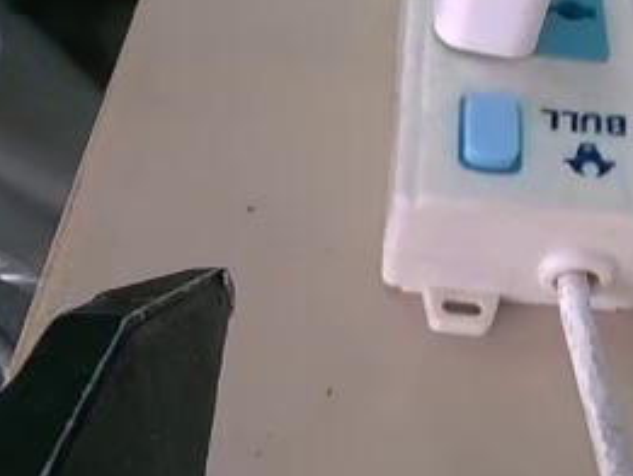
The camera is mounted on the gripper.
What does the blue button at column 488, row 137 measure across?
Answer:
1.2 centimetres
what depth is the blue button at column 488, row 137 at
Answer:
18.4 centimetres
